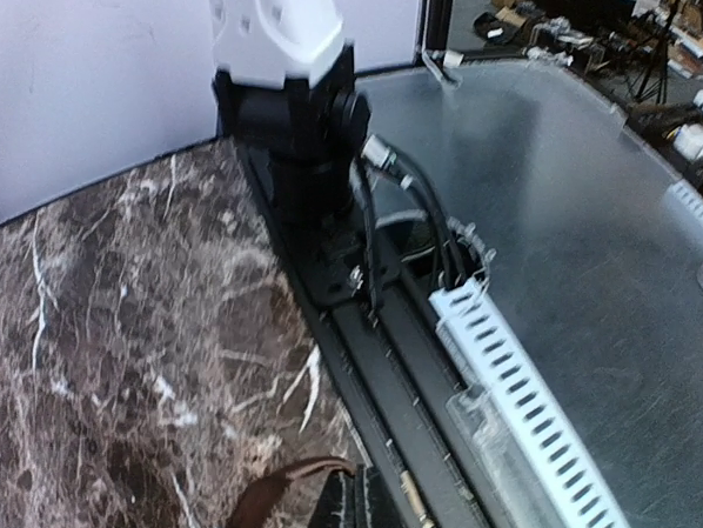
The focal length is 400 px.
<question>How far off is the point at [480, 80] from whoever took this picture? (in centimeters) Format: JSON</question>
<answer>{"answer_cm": 50.0}</answer>
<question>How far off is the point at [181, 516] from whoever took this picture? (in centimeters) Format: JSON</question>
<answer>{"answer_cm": 19.4}</answer>
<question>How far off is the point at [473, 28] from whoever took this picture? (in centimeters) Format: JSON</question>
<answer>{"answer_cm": 256.0}</answer>
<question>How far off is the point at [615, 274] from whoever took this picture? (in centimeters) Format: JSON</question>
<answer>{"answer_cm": 30.5}</answer>
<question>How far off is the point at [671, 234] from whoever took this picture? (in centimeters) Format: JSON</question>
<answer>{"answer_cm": 33.8}</answer>
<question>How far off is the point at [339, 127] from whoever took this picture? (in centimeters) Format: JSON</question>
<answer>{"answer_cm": 22.9}</answer>
